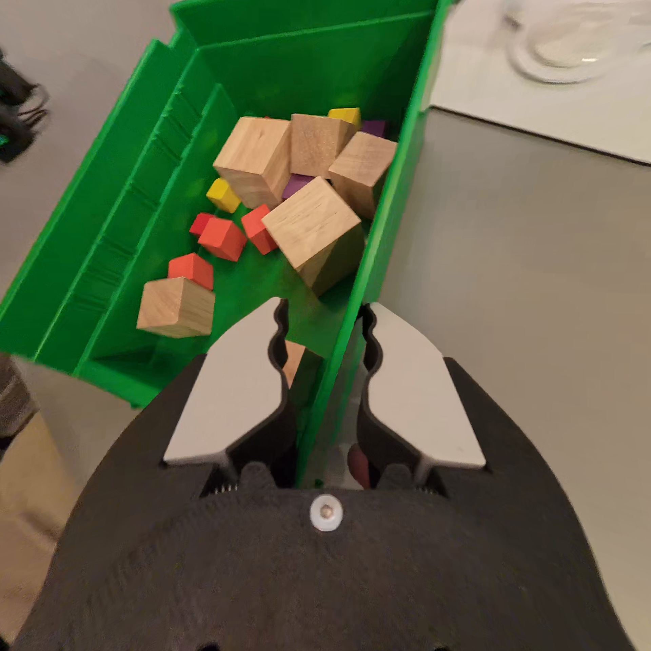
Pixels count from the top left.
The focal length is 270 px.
The 3D distance between the surface at (342, 340) and the surface at (101, 237) comes to 0.199 m.
The estimated depth of the surface at (236, 8) from the camera is 0.196 m.
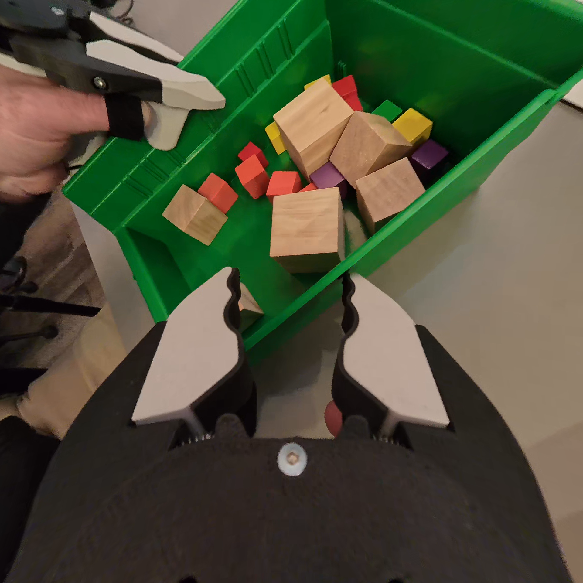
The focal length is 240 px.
The 3D distance between the surface at (573, 388) and the surface at (513, 133) comes to 0.160 m.
The estimated depth of the surface at (573, 388) from the camera is 0.155 m.
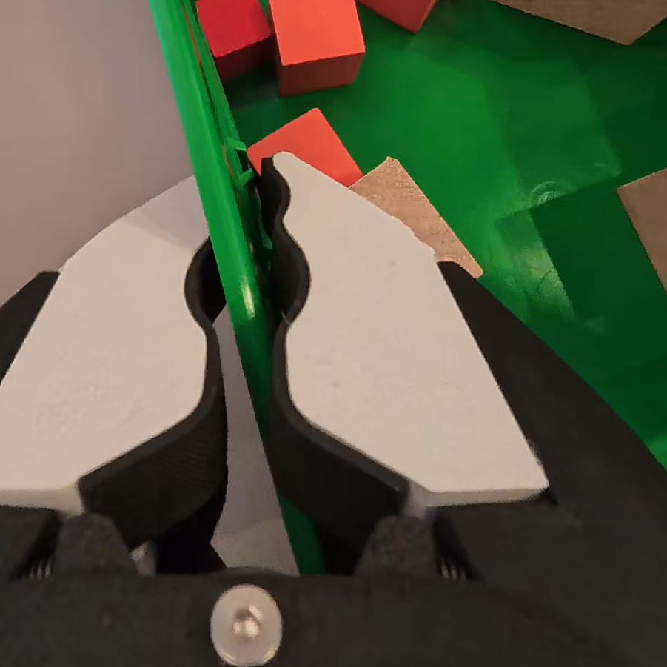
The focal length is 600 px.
The 3D distance between the surface at (542, 95) and the surface at (574, 459) comes to 0.163 m.
The estimated depth of the surface at (540, 527) from the camera is 0.069 m.
